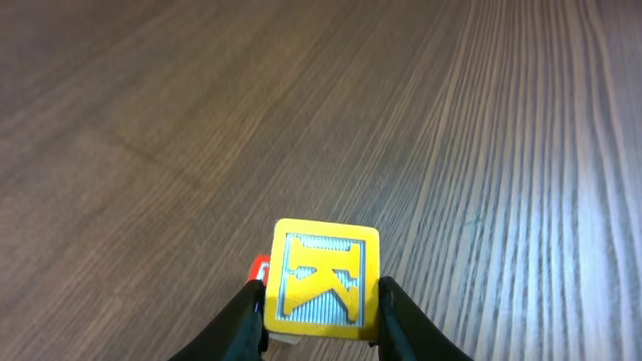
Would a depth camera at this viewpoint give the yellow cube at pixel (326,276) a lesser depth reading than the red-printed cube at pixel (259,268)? yes
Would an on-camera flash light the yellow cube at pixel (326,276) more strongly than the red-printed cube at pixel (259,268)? yes
